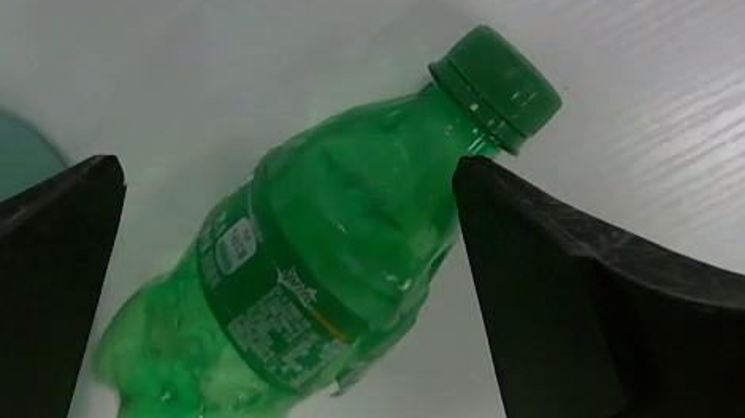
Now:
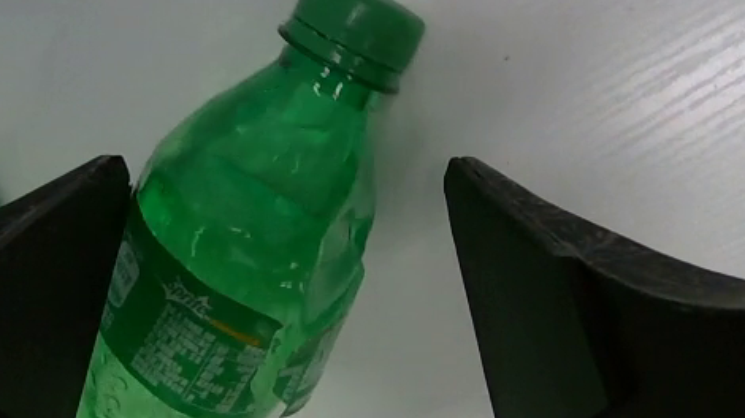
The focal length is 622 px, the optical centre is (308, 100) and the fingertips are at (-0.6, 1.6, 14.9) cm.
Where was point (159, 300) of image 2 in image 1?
[270, 280]
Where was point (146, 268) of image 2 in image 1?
[264, 250]
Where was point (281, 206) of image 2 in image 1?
[390, 224]
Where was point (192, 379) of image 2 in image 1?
[279, 353]
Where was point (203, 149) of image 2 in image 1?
[332, 156]
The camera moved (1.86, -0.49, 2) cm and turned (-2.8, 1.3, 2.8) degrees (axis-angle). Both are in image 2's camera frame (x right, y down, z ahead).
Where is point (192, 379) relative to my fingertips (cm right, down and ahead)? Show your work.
Same point in image 1: (279, 353)
Lens distortion: small
Without the rotation = (279, 353) rotated by (2.8, -1.3, -2.8) degrees = (277, 320)
Parallax in x = 277 − 192 = 85 px
Pixels from centre = 277 − 308 = -31 px
Depth = (focal length × move right − pixels from centre × move ahead) ÷ parallax = (622 × 1.86 − (-31) × 2) ÷ 85 = (1156.92 − (-62)) ÷ 85 = 1218.92 ÷ 85 = 14.3 cm
Right of the camera = (x − centre x) × depth ÷ focal length = (192 − 308) × 14.3 ÷ 622 = -2.7 cm
Down from the camera = (y − centre y) × depth ÷ focal length = (379 − 100) × 14.3 ÷ 622 = 6.4 cm
Offset = (right, down, depth) − fingertips = (-2.7, 6.4, 14.3) − (-0.6, 1.6, 14.9) = (-2.1, 4.8, -0.6) cm
Is that point where the fingertips would close? no
